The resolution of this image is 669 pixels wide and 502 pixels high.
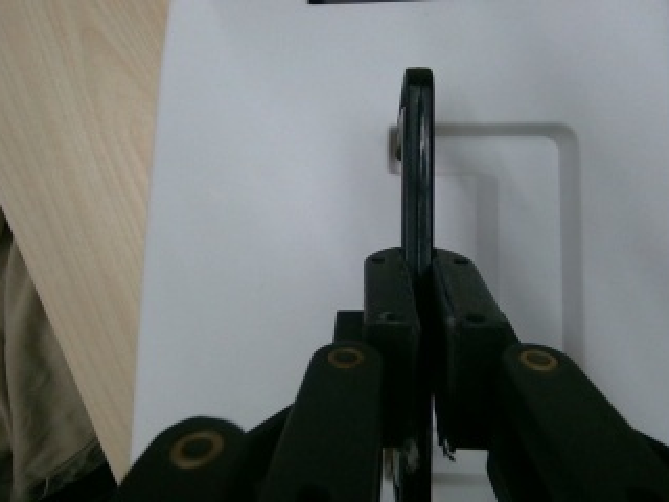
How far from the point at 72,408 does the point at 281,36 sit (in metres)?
0.273

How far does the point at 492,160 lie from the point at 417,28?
0.198 ft

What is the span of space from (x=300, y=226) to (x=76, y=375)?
0.380 feet

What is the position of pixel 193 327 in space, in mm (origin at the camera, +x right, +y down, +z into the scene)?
(-54, 30, 181)

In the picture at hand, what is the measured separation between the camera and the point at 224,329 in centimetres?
17.9

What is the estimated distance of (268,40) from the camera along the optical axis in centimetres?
18.6

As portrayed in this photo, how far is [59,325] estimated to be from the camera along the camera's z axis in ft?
0.668

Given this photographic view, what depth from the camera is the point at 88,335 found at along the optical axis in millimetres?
201

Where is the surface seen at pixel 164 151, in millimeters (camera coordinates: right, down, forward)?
(-68, -40, 189)

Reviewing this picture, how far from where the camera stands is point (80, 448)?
32.2cm

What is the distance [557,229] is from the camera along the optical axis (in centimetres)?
17.0

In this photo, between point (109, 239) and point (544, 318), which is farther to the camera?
point (109, 239)

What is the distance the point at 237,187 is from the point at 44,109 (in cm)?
10.4

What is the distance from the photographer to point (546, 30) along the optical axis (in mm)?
172

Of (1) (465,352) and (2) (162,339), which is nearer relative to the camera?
(1) (465,352)

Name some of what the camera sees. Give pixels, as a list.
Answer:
- thin black handle [419, 157]

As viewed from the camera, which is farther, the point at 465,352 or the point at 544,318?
the point at 544,318

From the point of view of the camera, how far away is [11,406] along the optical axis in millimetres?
296
